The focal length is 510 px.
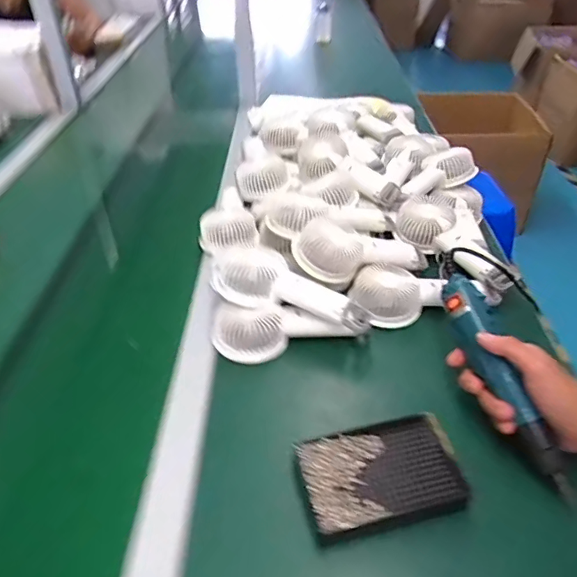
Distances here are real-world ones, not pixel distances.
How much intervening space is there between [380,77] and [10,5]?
3.827 ft

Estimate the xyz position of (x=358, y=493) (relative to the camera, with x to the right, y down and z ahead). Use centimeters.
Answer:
(6.0, 17.7, 43.7)

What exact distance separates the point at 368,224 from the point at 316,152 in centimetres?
15.6

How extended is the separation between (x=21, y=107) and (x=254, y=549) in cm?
108.6

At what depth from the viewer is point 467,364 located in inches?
20.12

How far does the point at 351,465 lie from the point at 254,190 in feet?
1.551

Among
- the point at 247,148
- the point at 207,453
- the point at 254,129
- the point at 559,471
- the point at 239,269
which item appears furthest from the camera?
the point at 254,129

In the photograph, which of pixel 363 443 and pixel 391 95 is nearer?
pixel 363 443

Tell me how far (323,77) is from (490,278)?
3.987 ft

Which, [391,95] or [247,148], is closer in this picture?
[247,148]

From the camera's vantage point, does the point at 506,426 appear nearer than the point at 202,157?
Yes

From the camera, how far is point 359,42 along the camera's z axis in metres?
1.513

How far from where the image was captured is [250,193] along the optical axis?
0.797 metres

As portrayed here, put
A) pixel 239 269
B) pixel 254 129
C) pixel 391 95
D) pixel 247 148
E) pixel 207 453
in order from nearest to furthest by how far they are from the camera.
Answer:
pixel 207 453 < pixel 239 269 < pixel 247 148 < pixel 254 129 < pixel 391 95

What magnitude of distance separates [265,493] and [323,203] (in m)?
0.382

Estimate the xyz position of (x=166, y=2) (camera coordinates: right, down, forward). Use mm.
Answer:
(-481, -1131, 2004)

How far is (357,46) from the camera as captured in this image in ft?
4.954

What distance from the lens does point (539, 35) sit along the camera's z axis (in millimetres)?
2240

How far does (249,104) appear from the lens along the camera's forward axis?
3.879ft

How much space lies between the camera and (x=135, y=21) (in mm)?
1622

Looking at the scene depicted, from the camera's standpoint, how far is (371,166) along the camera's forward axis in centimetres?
78.7

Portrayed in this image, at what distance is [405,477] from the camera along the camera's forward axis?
44.7 centimetres

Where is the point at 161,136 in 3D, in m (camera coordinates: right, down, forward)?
(-0.385, -0.459, 1.534)
